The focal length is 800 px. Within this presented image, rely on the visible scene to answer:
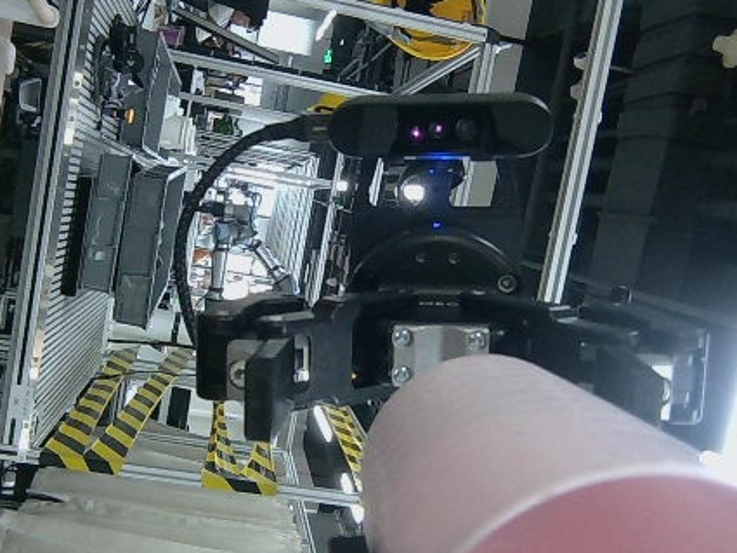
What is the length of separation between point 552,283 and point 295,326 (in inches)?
46.32

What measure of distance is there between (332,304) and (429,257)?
57 millimetres

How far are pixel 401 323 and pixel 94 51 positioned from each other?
1.803 metres

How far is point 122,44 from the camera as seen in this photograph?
82.89 inches

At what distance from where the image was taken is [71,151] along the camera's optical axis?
1820mm

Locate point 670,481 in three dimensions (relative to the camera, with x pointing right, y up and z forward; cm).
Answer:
(6.1, -4.2, 16.7)

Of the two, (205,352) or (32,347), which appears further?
(32,347)

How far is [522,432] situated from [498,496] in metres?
0.019

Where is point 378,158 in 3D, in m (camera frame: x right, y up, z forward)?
(0.004, 0.046, 0.319)

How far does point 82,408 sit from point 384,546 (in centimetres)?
229.5

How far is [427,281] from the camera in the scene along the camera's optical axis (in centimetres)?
30.1

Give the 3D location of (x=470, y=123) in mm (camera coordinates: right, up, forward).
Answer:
(40, 60, 322)

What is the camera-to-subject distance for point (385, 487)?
0.161m

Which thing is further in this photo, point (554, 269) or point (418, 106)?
point (554, 269)

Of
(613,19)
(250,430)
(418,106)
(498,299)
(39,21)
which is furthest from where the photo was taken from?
(613,19)

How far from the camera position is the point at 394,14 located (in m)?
1.839

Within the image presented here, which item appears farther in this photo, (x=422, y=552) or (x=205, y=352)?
(x=205, y=352)

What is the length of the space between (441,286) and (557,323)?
0.047m

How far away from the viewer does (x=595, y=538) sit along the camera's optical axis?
7.18 inches

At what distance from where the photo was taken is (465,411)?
161 millimetres

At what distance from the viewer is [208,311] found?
0.257 metres

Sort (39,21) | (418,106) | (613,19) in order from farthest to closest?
(613,19) → (39,21) → (418,106)

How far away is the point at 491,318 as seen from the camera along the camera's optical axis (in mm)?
269
